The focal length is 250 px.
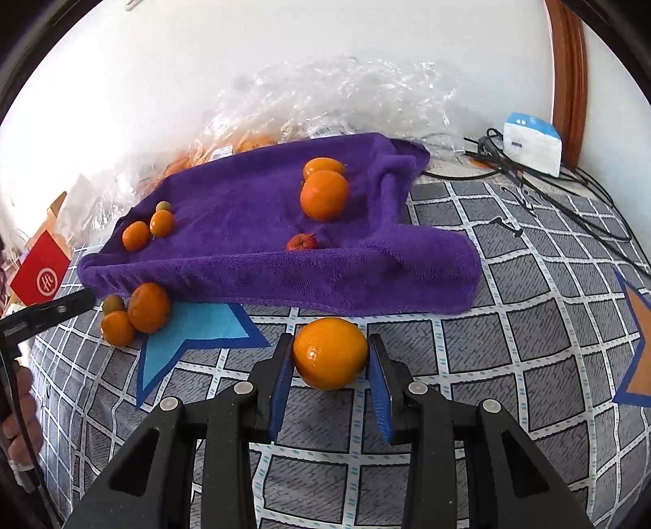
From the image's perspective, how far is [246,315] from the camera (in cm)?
16.0

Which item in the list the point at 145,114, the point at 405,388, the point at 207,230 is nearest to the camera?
the point at 405,388

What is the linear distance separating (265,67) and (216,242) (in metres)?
0.341

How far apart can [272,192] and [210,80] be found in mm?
336

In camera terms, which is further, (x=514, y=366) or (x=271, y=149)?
(x=271, y=149)

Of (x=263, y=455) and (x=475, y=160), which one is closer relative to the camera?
(x=263, y=455)

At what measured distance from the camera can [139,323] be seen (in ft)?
0.486

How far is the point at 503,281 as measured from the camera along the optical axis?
0.136m

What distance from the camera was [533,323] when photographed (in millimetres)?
110

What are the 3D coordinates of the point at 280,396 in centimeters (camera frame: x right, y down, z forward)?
(-1.7, 4.2, 7.8)

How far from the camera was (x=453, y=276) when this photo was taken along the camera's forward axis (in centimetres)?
12.4

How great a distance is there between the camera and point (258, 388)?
7.5 cm

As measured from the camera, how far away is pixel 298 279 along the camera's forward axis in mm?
140

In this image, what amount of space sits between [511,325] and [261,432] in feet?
0.447

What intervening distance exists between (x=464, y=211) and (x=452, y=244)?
0.089 meters

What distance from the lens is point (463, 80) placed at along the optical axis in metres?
0.286

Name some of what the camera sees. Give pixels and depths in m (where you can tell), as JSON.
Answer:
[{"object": "small red fruit", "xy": [302, 242], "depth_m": 0.163}, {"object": "purple towel", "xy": [252, 228], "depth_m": 0.218}, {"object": "orange", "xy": [330, 353], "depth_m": 0.099}, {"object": "red bag", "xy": [41, 277]}]

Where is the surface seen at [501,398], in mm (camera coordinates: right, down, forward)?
(84, 60, 92)
